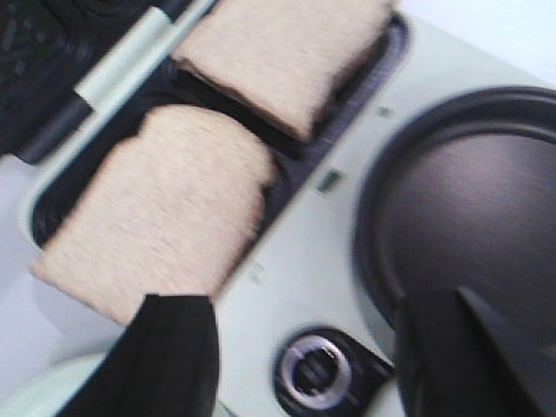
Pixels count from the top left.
spatial distance the surface at (518, 208) to the surface at (306, 389)	15 cm
true distance the surface at (383, 270) to the surface at (187, 410)	25 cm
more distant of the surface at (306, 389) / the surface at (187, 410)	the surface at (306, 389)
estimated depth of the surface at (409, 160)	35 cm
camera-to-surface at (383, 270) distance	33 cm
the surface at (544, 174) depth value	34 cm
